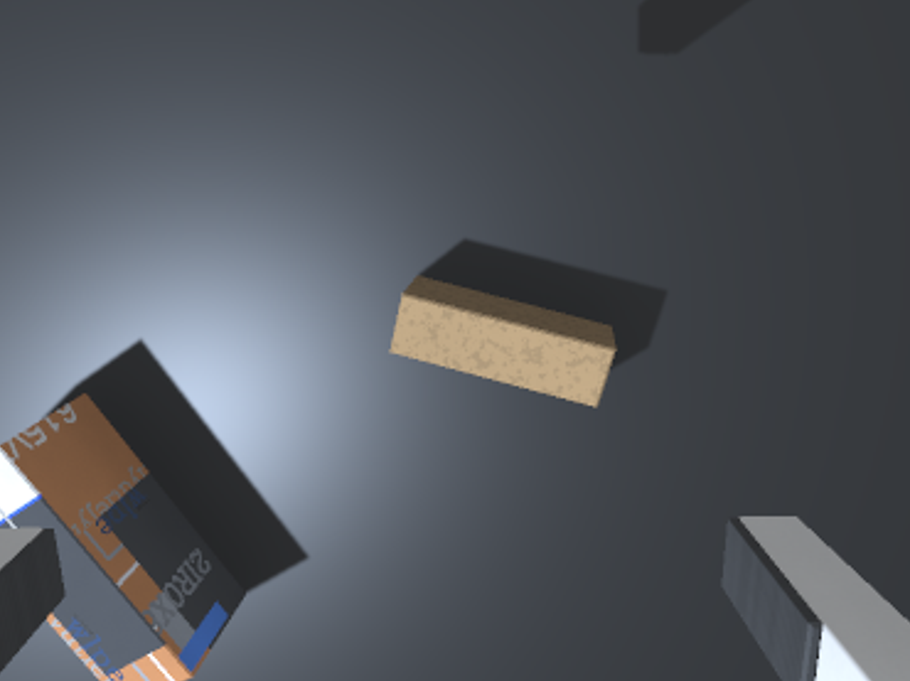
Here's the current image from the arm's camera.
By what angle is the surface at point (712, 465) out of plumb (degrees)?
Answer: 90
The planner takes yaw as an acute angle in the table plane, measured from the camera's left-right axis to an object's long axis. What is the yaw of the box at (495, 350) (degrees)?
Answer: 13
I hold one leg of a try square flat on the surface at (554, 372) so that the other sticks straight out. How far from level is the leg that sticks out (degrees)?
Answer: 90
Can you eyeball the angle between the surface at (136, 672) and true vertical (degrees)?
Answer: 90
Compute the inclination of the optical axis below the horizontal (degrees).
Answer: 72
